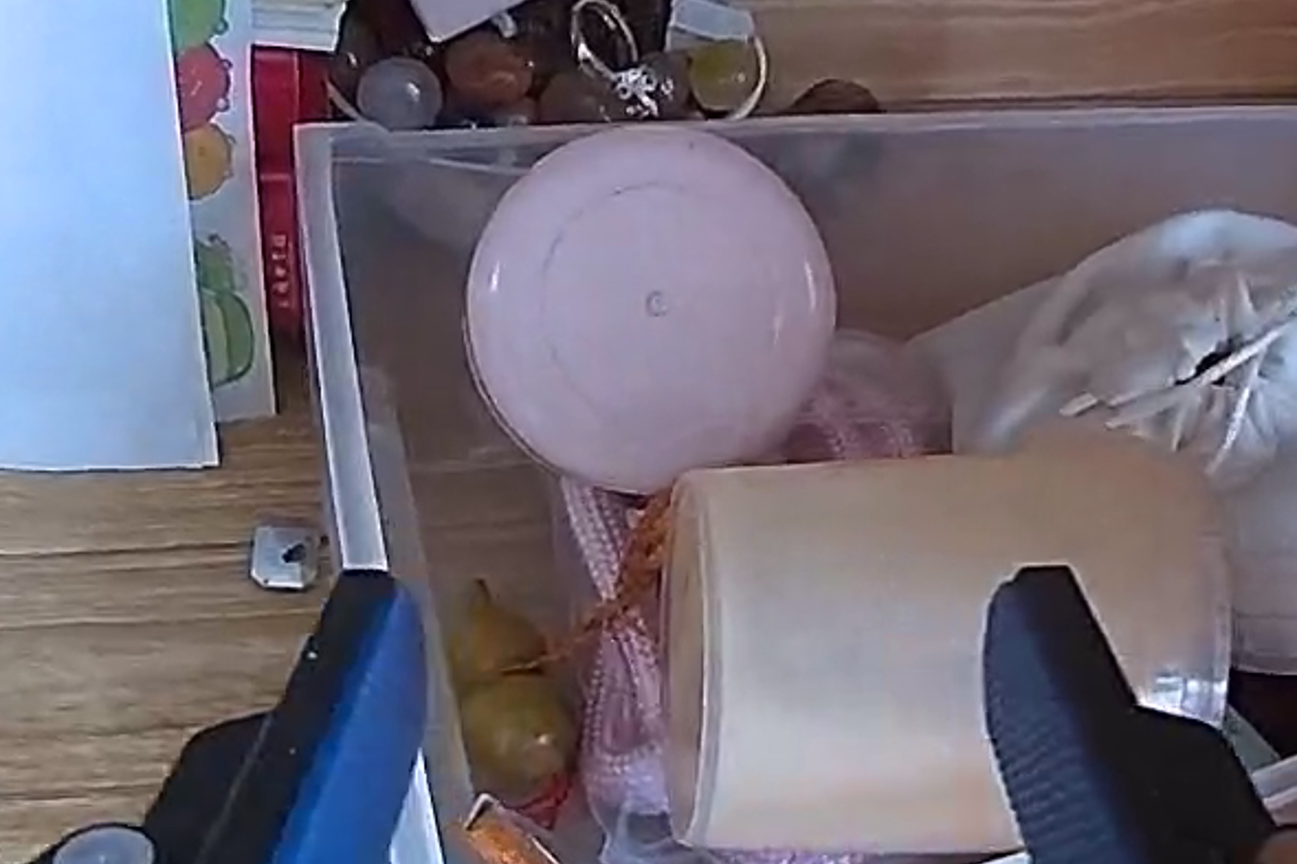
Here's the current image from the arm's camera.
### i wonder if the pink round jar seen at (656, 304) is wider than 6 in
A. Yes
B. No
B

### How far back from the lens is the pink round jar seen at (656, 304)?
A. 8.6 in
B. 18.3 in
A

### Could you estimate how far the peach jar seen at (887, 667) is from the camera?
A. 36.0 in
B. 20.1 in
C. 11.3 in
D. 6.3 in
D

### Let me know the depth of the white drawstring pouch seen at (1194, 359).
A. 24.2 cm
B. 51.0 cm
A

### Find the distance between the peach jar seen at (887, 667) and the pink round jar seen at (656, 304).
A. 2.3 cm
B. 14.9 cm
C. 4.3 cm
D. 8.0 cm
D

